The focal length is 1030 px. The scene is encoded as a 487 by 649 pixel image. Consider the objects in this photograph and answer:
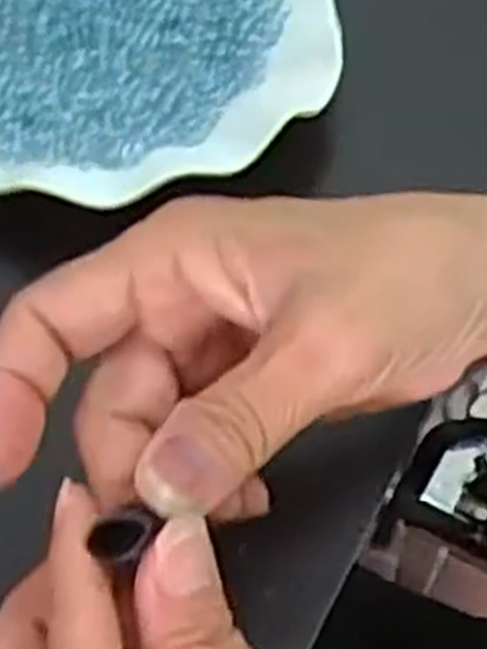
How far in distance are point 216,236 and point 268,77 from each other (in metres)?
0.172

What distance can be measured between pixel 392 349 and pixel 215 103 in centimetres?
18.6

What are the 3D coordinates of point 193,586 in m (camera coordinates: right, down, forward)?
(-0.010, 0.055, 0.219)

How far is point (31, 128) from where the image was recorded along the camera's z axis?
38.1 cm

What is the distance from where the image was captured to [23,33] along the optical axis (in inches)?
16.22

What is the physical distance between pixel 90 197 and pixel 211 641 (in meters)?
0.185

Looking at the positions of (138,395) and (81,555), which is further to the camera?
(138,395)

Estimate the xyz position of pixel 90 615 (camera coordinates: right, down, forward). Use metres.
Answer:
(-0.031, 0.059, 0.212)

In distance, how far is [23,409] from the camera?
244 mm

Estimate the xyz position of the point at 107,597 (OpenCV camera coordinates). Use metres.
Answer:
(-0.028, 0.056, 0.214)

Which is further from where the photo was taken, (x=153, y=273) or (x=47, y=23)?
(x=47, y=23)

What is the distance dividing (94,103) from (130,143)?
0.025 m

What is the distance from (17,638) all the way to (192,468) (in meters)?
0.053

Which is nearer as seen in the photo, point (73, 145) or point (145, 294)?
point (145, 294)

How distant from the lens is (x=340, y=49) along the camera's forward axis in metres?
0.396

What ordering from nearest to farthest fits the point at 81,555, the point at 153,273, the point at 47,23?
the point at 81,555
the point at 153,273
the point at 47,23

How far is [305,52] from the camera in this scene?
15.78 inches

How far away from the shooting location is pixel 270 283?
24.5 cm

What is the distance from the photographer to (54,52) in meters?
0.408

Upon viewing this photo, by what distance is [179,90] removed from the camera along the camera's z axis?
1.288ft

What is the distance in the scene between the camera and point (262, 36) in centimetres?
41.0

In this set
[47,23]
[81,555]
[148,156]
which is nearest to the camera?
[81,555]
